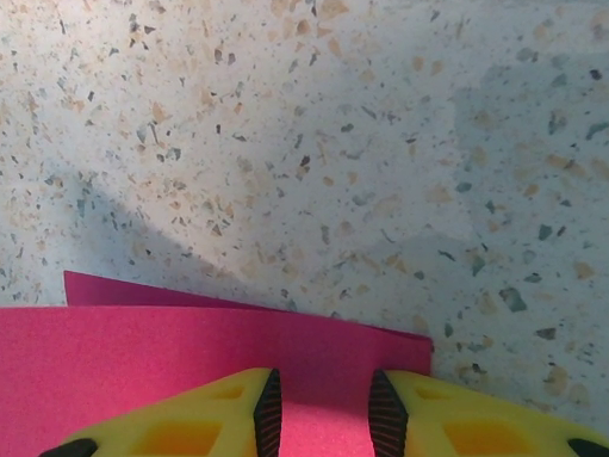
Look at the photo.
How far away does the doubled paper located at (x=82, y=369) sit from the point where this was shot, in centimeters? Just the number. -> 12.0
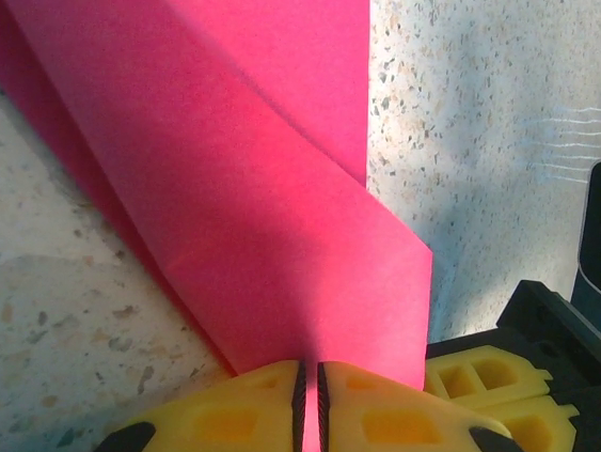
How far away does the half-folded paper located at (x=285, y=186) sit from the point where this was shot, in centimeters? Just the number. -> 7.7
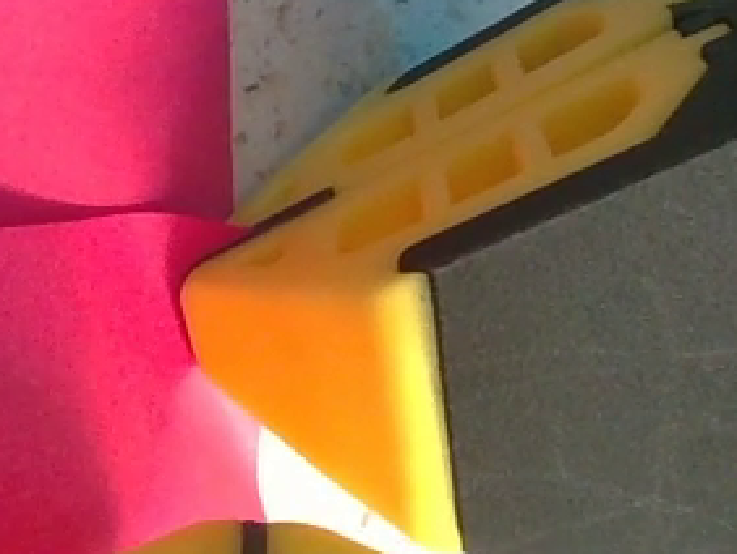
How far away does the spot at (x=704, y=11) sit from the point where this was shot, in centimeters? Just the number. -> 10.9
